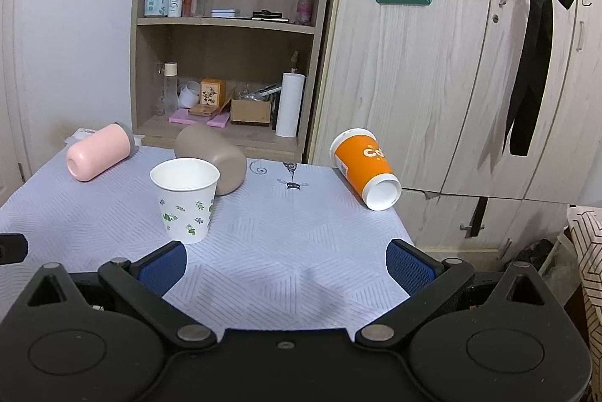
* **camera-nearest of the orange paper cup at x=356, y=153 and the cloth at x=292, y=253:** The cloth
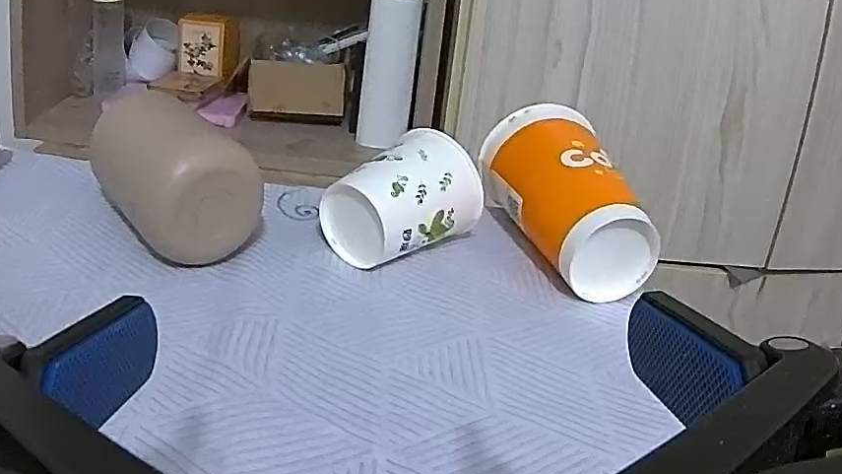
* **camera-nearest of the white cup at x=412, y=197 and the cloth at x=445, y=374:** The cloth
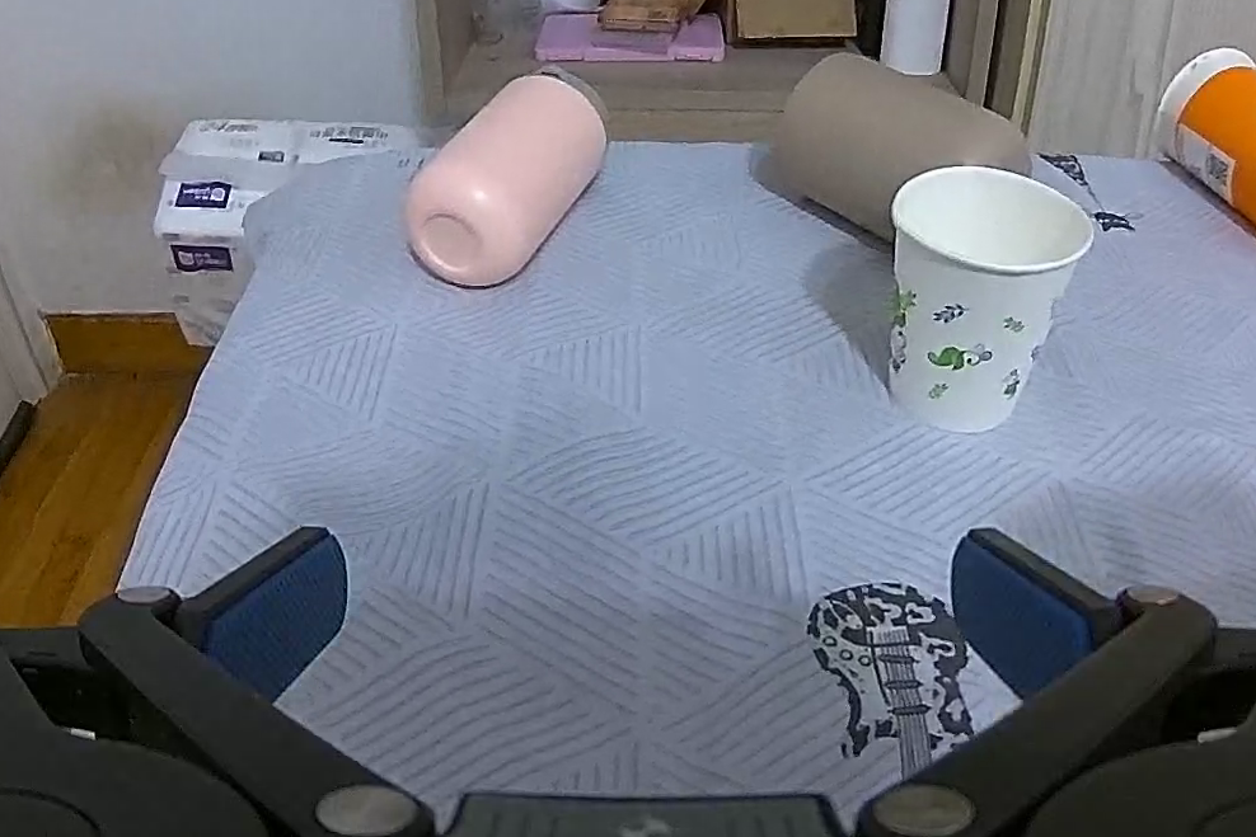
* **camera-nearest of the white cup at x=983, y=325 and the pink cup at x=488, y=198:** The white cup
